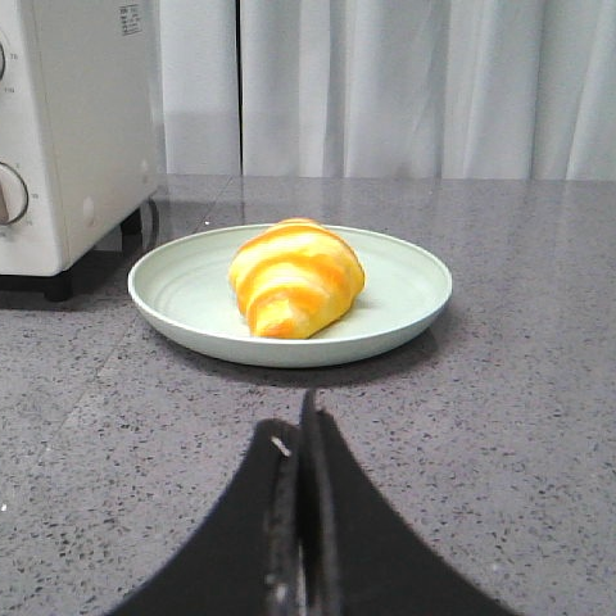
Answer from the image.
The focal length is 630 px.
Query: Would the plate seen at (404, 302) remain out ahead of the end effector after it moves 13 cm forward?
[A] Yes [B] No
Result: A
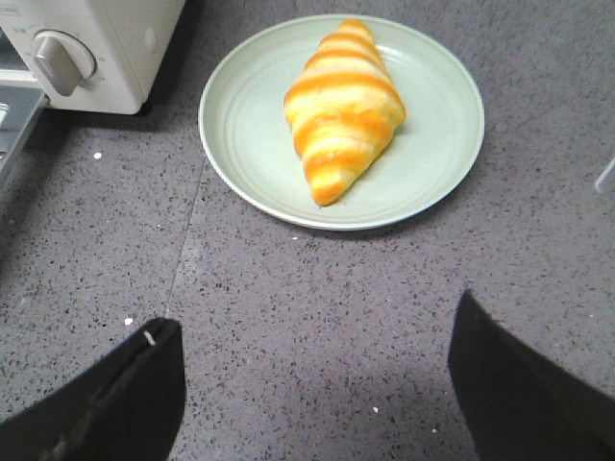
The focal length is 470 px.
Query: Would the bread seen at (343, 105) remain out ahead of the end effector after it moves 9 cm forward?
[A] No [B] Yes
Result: B
